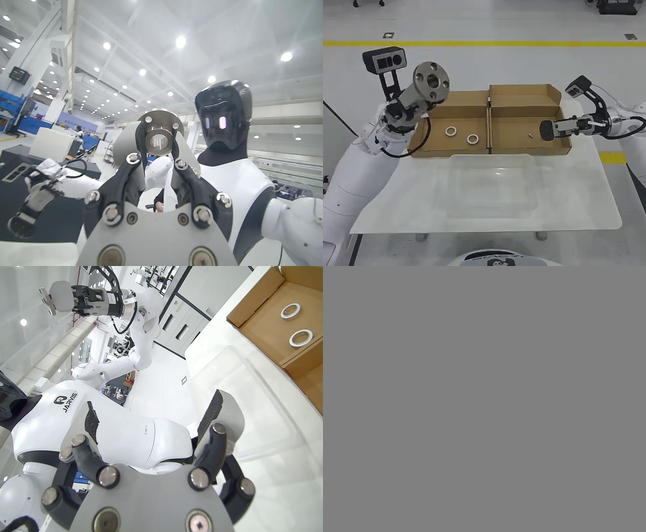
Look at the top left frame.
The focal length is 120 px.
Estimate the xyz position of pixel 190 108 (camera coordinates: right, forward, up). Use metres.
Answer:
(2.061, 7.388, 1.616)

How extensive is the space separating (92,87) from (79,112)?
1.718 m

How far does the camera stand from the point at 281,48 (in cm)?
320.5

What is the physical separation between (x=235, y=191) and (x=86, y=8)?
20.276 feet

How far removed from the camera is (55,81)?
6440 millimetres

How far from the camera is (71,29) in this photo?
4.184m

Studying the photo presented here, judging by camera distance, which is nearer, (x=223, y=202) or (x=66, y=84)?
(x=223, y=202)

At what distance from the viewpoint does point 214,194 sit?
0.249 ft

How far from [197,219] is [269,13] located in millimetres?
4981

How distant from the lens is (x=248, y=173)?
31.0cm

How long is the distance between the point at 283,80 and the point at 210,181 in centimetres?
600.1

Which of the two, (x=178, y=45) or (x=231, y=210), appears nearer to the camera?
(x=231, y=210)

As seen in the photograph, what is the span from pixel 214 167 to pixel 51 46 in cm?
681.6

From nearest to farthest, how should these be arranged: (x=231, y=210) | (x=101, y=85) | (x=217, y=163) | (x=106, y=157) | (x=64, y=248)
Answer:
1. (x=231, y=210)
2. (x=217, y=163)
3. (x=64, y=248)
4. (x=106, y=157)
5. (x=101, y=85)

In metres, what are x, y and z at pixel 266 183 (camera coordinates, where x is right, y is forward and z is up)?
(0.268, 0.281, -0.120)

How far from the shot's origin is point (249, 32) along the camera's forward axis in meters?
3.188

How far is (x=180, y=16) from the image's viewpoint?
3.387 meters

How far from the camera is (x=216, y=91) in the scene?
1.179 ft

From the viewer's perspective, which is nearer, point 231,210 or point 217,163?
point 231,210

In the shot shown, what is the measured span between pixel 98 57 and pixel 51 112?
3.657m

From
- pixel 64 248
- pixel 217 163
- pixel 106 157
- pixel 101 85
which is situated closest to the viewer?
pixel 217 163

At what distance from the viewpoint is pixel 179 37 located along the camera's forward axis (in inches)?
154.80

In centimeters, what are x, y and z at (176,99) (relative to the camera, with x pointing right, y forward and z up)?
(113.3, 710.0, 204.3)
